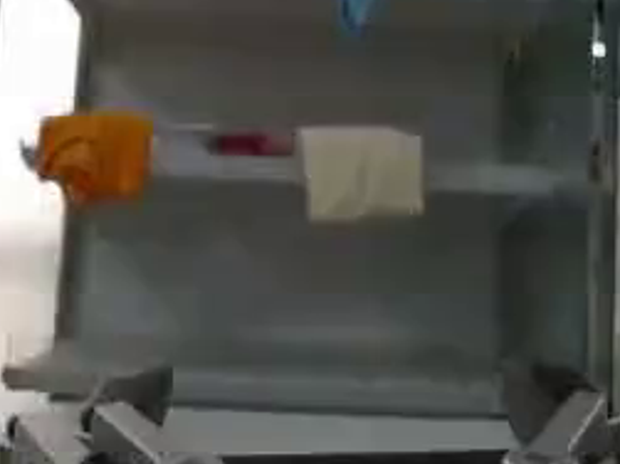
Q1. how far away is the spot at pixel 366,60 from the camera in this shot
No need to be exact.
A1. It's 1.75 m away.

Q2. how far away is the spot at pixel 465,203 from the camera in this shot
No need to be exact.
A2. It's 1.71 m away.

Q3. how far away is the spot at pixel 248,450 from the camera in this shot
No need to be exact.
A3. It's 0.67 m away.

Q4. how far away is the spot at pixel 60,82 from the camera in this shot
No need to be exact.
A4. It's 1.76 m away.

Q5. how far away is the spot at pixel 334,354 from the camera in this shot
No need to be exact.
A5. It's 1.58 m away.

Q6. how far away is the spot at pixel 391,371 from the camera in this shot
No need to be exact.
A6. It's 1.44 m away.

